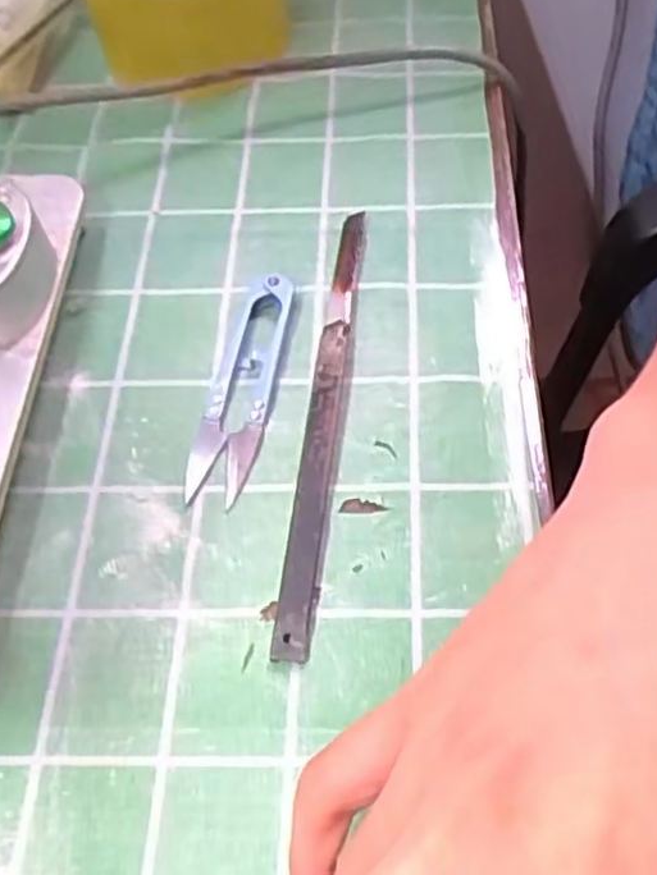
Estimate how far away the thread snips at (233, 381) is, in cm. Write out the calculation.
Edge pixels: (266, 277), (191, 504)
Actual span parallel to the image plane ≈ 9.1 cm
Span in pixels = √((266 - 191)² + (504 - 277)²) = 239 px
Focal length ≈ 810 px
Depth = focal length · actual span / span in pixels = 810 · 9.1 / 239 = 30.8 cm
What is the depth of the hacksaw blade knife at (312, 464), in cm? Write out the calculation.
Edge pixels: (361, 213), (286, 664)
Actual span parallel to the image plane ≈ 17.1 cm
Span in pixels = √((361 - 286)² + (664 - 213)²) = 457 px
Depth = focal length · actual span / span in pixels = 810 · 17.1 / 457 = 30.3 cm
